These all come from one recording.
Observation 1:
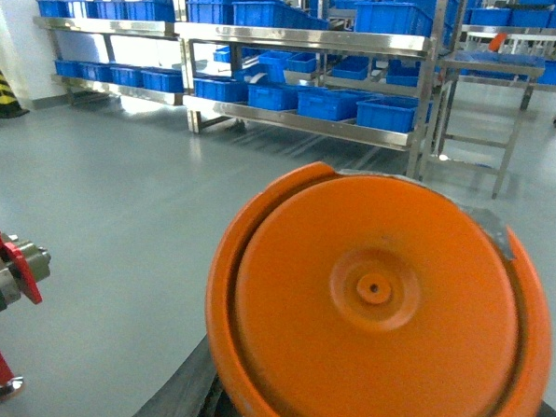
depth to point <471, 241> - 6.7 centimeters
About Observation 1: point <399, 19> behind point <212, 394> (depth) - 199.9 centimeters
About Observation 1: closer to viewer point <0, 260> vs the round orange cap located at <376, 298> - the round orange cap located at <376, 298>
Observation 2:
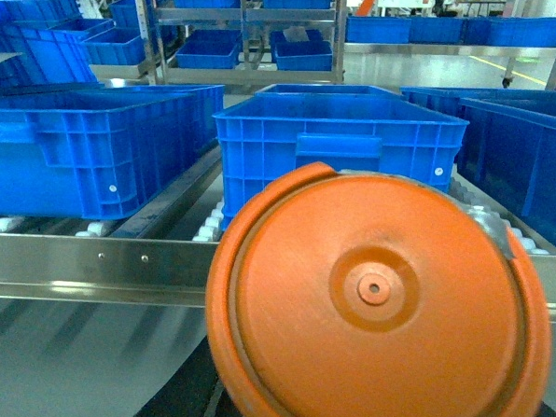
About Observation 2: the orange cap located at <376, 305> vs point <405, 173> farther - point <405, 173>
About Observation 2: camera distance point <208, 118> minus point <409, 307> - 104.3 centimeters
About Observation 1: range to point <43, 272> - 56.5 centimeters
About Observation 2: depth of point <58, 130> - 51.4 centimeters
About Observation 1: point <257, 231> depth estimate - 7.0 centimeters
